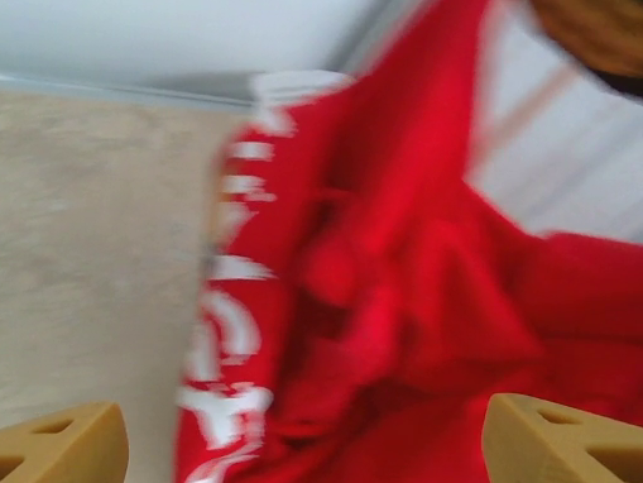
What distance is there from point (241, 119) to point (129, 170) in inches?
9.57

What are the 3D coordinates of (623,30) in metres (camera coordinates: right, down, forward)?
(0.092, -0.064, 0.153)

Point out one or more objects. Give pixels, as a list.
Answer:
- blurred t-shirt (403, 319)

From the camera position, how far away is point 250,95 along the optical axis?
0.858m

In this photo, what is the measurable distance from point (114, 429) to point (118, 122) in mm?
545

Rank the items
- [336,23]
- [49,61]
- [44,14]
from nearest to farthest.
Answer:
[44,14] → [49,61] → [336,23]

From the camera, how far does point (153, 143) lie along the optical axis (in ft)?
1.894

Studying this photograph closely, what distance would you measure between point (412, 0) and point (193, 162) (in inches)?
17.65

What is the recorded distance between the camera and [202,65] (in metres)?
0.741

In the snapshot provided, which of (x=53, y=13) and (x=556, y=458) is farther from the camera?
(x=53, y=13)

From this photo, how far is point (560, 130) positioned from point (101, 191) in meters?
0.587

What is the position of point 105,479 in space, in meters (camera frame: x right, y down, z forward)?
(-0.038, 0.042, 0.084)

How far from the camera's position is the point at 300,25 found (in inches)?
31.11

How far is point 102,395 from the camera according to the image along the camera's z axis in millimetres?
364

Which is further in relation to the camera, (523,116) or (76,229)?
(523,116)

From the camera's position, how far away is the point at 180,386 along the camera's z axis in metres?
0.405

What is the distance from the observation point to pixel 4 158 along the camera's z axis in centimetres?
44.1

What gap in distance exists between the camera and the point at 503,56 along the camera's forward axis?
71.6cm
